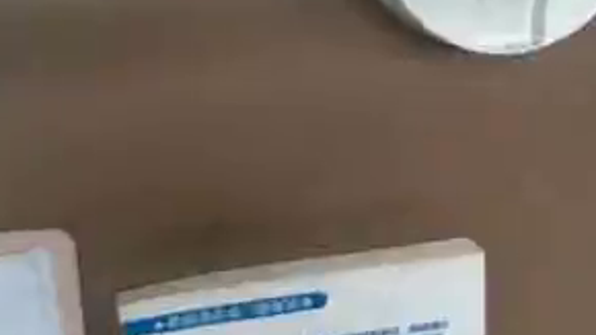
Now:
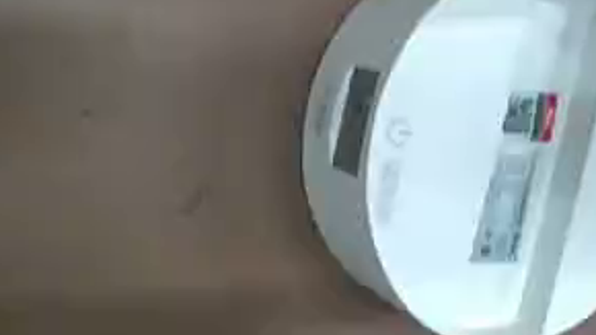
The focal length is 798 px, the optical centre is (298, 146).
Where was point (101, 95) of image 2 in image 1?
out of view
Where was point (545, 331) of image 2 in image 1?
[547, 40]
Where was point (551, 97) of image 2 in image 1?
out of view
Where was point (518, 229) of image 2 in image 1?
out of view
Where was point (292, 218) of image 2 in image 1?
out of view
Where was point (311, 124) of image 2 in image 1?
out of view
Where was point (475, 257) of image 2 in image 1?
out of view
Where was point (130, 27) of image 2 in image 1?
out of view
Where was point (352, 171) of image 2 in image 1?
out of view
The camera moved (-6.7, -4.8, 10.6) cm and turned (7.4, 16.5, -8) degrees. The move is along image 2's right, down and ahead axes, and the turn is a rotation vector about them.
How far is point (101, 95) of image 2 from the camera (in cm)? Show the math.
In image 1: out of view, so can't triangulate
Depth ≈ 20.3 cm
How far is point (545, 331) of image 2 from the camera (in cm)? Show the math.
In image 1: (547, 40)
Lens distortion: small
Corrected for the turn = (547, 40) rotated by (-7.4, -16.5, 8) degrees = (314, 165)
Disparity in x = 314 - 545 = -231 px
Pixels from centre = 314 - 298 = 16 px
Depth = (focal length * move right - pixels from centre * move ahead) / disparity = (798 * (-6.7) - 16 * 10.6) / (-231) = (-5346.6 - 169.6) / (-231) = -5516.2 / (-231) = 23.9 cm
